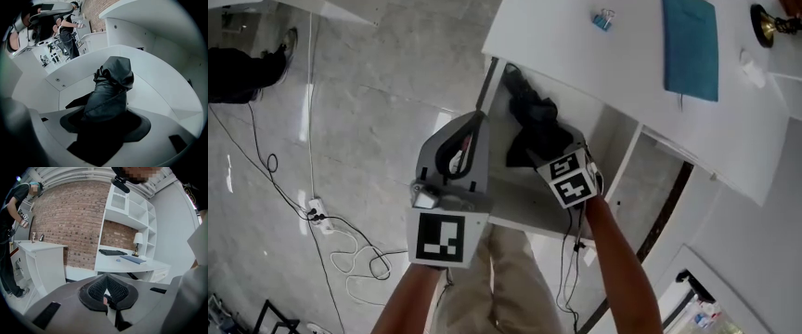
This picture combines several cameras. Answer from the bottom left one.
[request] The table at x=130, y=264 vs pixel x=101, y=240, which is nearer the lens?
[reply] The table at x=130, y=264
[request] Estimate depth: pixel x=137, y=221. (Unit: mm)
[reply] 557mm
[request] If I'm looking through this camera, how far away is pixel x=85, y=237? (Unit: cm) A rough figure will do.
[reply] 77cm
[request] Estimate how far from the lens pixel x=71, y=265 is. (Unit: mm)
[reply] 791mm
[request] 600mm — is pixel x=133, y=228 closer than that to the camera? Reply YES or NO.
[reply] NO
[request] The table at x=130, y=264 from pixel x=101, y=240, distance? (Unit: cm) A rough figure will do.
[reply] 64cm
